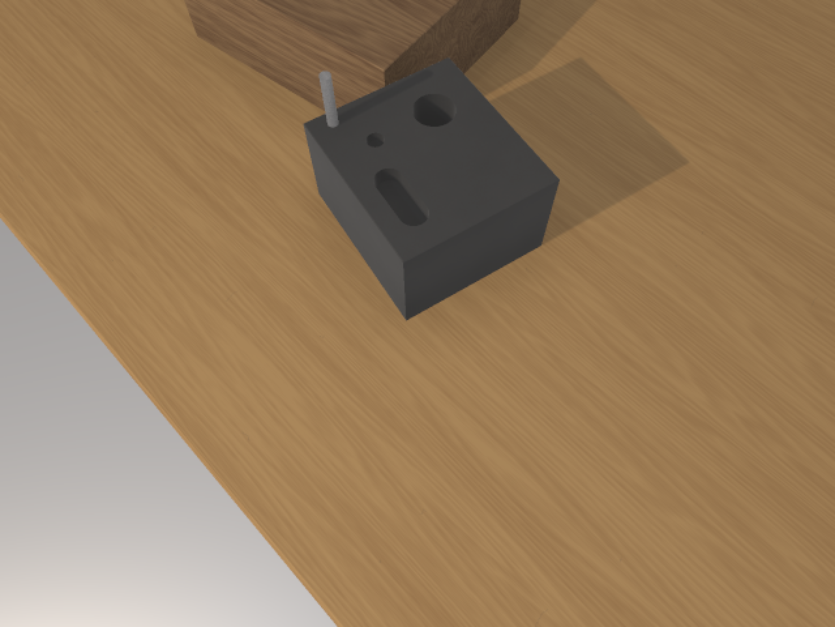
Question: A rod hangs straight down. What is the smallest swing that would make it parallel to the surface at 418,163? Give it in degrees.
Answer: 90

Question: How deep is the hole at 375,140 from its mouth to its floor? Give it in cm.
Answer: 0.5

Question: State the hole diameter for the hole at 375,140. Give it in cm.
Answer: 1.0

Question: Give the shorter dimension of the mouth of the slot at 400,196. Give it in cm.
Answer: 1.5

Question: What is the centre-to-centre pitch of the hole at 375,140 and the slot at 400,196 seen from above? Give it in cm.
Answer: 3.8

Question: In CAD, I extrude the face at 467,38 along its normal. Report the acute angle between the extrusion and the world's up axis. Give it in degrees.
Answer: 90

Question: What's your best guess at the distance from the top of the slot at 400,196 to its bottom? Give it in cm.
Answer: 0.9

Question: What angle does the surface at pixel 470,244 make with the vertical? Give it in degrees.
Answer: 0

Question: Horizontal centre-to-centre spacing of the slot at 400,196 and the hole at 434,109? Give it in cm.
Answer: 5.9

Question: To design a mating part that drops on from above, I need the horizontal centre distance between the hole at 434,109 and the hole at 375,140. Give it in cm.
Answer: 3.6

